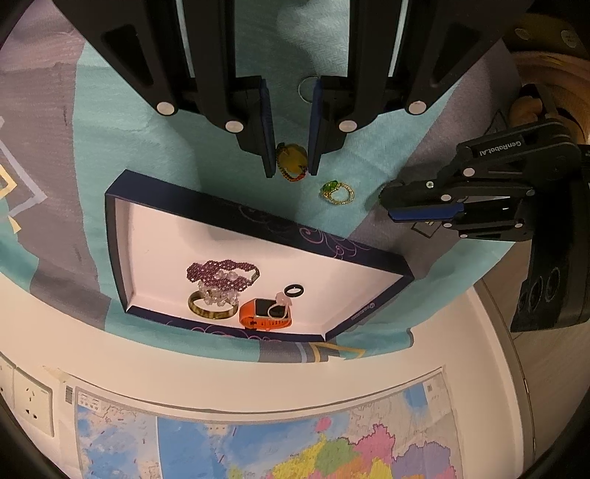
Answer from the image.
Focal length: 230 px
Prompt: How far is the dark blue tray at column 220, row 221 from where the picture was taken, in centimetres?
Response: 14.3 cm

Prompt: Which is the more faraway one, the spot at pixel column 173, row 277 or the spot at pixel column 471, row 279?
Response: the spot at pixel column 471, row 279

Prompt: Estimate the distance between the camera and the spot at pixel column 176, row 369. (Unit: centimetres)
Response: 25.8 cm

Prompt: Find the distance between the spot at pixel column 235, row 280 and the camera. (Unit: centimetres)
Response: 21.6 cm

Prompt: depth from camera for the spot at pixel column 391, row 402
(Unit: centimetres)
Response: 36.6 cm

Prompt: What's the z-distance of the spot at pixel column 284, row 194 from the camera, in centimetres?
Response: 16.7 cm

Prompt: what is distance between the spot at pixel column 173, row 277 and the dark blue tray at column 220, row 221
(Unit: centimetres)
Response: 12.4 cm

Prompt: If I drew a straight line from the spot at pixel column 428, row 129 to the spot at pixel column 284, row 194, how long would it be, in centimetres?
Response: 12.5 cm

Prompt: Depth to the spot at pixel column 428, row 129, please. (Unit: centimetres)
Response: 14.1 cm

